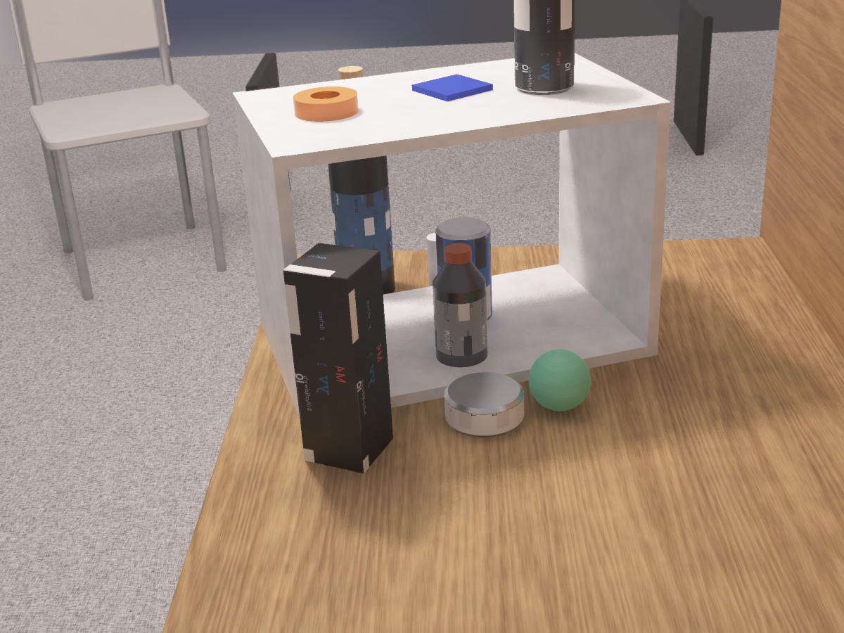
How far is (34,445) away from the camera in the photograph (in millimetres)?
2426

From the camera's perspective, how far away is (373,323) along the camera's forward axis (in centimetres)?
108.8

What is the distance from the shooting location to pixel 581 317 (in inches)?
54.20

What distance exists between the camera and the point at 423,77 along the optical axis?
4.333 feet

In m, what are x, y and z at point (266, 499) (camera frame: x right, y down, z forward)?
(-0.151, 0.178, 1.090)

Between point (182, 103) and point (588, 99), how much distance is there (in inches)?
84.72

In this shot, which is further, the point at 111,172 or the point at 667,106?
the point at 111,172

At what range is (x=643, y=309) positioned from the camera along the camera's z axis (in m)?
1.293

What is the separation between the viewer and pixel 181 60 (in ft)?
18.474

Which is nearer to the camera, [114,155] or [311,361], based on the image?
[311,361]

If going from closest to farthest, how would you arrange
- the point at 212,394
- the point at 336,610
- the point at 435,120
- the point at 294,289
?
the point at 336,610, the point at 294,289, the point at 435,120, the point at 212,394

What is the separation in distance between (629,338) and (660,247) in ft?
0.421

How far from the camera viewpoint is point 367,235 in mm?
1437

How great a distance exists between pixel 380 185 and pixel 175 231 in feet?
7.315

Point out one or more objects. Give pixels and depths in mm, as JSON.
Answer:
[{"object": "can", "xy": [484, 404], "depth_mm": 1161}, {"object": "tile", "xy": [452, 87], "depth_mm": 1245}]

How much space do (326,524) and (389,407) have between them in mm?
156

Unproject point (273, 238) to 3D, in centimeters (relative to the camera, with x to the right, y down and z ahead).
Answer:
(-15.5, -8.1, 116.5)

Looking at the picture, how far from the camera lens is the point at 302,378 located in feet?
3.604
